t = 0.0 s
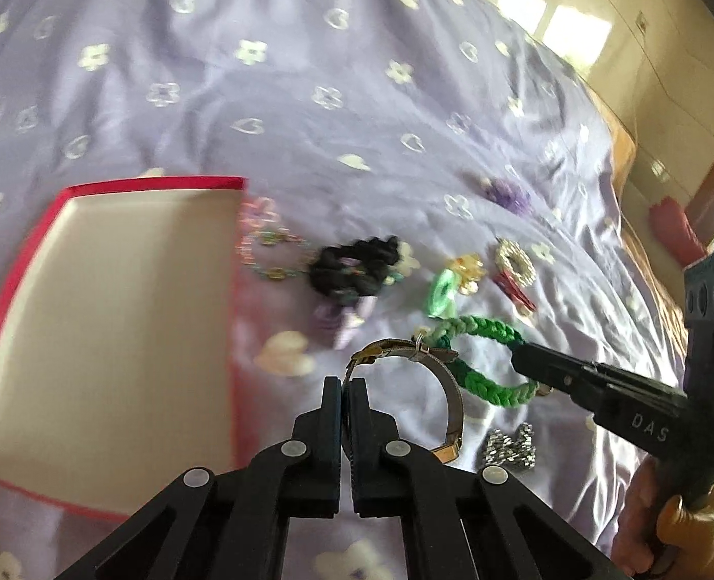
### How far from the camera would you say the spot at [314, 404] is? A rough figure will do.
7 inches or so.

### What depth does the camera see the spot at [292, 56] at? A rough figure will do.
It's about 15 inches away.

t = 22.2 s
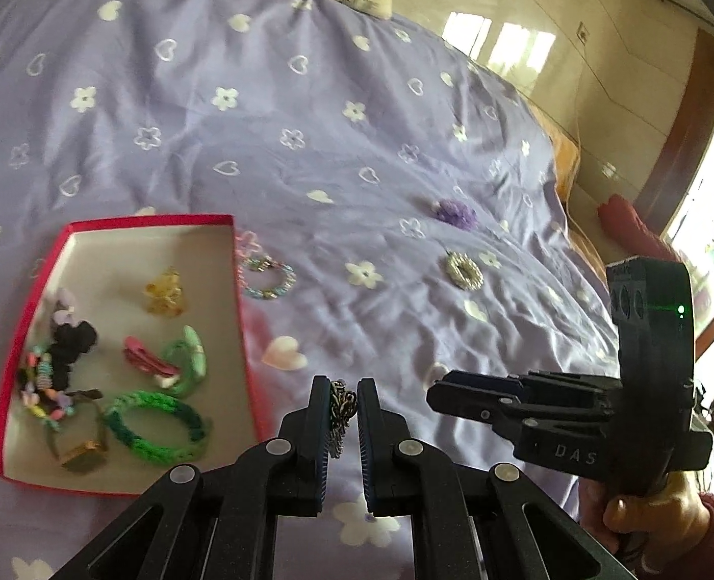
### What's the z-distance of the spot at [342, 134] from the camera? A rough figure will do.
Maybe 21 inches.

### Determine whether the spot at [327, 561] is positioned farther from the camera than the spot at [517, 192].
No.

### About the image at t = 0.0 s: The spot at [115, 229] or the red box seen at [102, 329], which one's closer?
The red box seen at [102, 329] sits closer.

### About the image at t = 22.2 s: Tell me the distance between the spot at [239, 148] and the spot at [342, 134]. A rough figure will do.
Looks like 8 inches.

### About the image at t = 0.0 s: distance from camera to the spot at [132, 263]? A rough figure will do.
It's 8 inches away.

